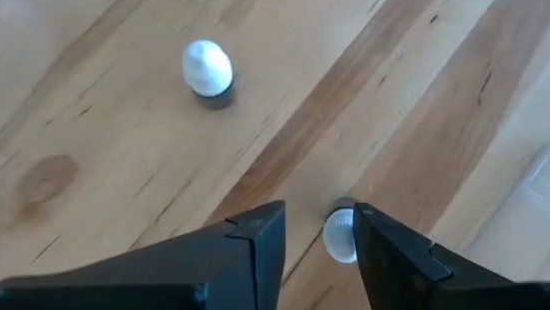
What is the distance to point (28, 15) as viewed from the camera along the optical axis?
0.507ft

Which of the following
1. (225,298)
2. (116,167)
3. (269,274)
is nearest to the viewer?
(225,298)

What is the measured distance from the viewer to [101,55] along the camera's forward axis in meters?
0.15

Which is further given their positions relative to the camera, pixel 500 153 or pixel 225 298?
pixel 500 153

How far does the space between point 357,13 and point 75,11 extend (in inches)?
5.30

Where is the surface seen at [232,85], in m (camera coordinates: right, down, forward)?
(-0.020, -0.033, 0.157)

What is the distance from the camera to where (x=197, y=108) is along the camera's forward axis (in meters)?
0.15

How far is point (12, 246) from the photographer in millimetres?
145

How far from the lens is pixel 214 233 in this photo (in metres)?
0.07

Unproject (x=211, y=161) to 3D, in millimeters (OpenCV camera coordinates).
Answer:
(-29, 3, 153)

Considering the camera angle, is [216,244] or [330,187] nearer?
[216,244]

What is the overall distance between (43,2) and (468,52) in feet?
0.69

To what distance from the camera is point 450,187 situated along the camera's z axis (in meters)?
0.16

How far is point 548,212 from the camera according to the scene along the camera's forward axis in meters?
0.16

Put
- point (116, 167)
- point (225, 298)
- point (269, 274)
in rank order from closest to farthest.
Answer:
point (225, 298)
point (269, 274)
point (116, 167)

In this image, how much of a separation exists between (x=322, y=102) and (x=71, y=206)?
4.85 inches

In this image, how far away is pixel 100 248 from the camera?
0.15 metres

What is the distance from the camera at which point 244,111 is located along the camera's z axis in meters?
0.16

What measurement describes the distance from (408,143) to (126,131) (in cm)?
13.4

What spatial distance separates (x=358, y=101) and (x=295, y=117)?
3.3 centimetres

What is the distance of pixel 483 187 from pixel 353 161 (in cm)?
7.0

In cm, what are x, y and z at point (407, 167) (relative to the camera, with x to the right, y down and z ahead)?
(6.6, 0.6, 15.9)
